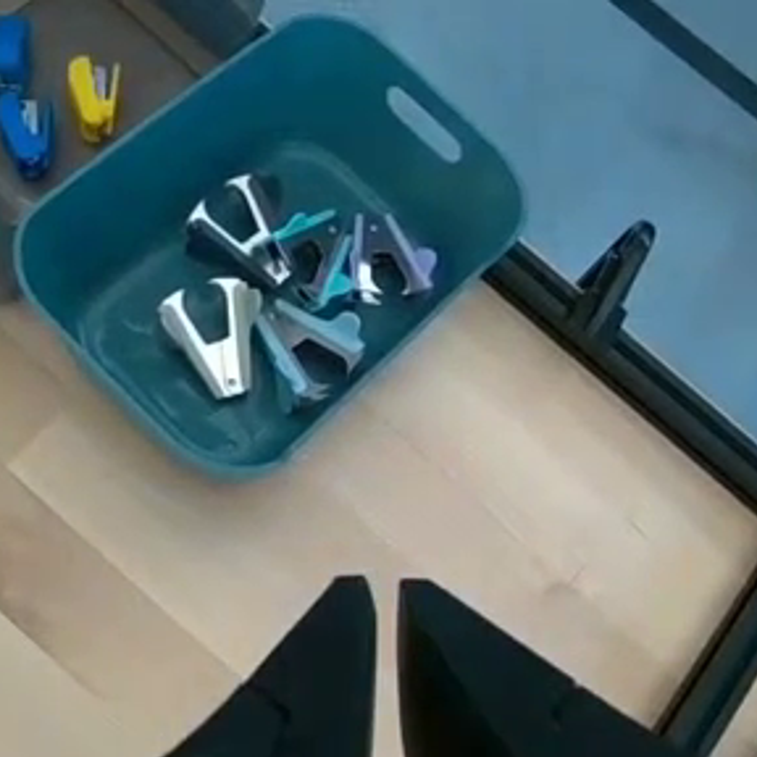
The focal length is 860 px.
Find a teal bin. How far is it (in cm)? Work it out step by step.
Pixel: (316, 114)
Endpoints: (154, 118), (388, 360)
Apparent size = sqrt((388 - 154)**2 + (360 - 118)**2) = 337 px
Actual size ~ 15.4 cm
Depth = focal length * actual size / apparent size = 860 * 15.4 / 337 = 39.3 cm
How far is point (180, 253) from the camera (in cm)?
42.7
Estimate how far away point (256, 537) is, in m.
0.40
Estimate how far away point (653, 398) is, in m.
0.45
